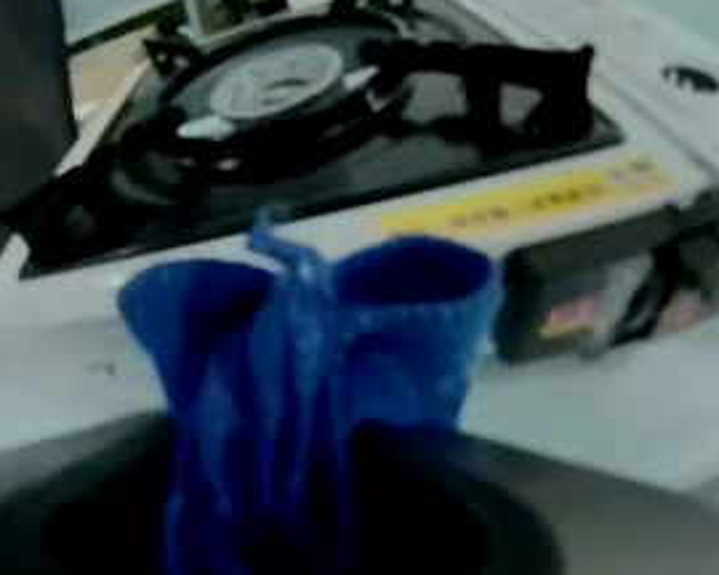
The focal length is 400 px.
[request] Relative to the camera, is the spot at [307, 81] farther off than the spot at [406, 190]? Yes or no?
[reply] Yes.
[request] Relative to the camera, is the spot at [190, 94] farther off than the spot at [259, 208]? Yes or no?
[reply] Yes.
[request] Relative to the camera, is the spot at [344, 238] farther off than the spot at [366, 115]? Yes or no?
[reply] No.
[request] I want to know how far the spot at [422, 216] is from the camera. I need it in cm. Leave out the unit.
[reply] 10.4
[request] What's the 3D distance the spot at [307, 81] to the spot at [259, 208] in cm? Leave out the unit.
[reply] 8.9
